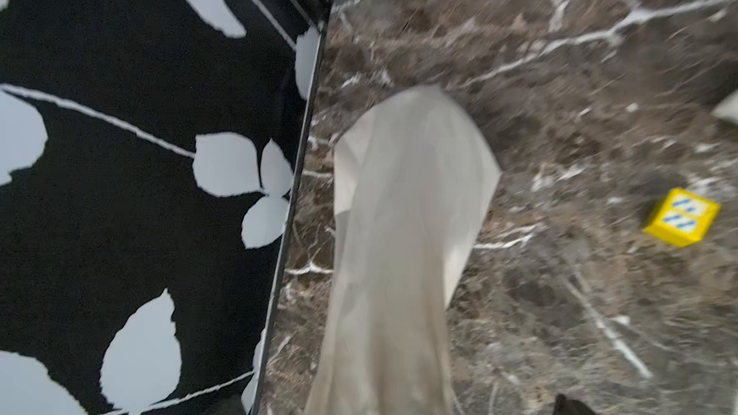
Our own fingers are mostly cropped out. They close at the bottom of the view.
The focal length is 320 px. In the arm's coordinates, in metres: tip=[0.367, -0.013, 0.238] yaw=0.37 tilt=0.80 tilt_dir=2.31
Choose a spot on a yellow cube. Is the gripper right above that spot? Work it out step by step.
Yellow cube: pixel (680, 219)
Where the gripper would land: (482, 354)
Offset right in the picture: about 0.153 m
Offset up in the picture: about 0.093 m
Picture right, in the arm's axes = (cos(yaw), sin(yaw)) = (cos(0.37), sin(0.37)) = (0.932, 0.362)
Picture up, in the arm's axes = (-sin(yaw), cos(yaw)) = (-0.362, 0.932)
Move = offset right * picture right + offset up * picture up = 0.153 * (0.932, 0.362) + 0.093 * (-0.362, 0.932) = (0.109, 0.142) m
Goal = tip + move = (0.367, -0.013) + (0.109, 0.142) = (0.476, 0.129) m
Distance to move = sqrt(0.109^2 + 0.142^2) = 0.179 m
Lined up (within 0.02 m)? 0.179 >= 0.02, so no
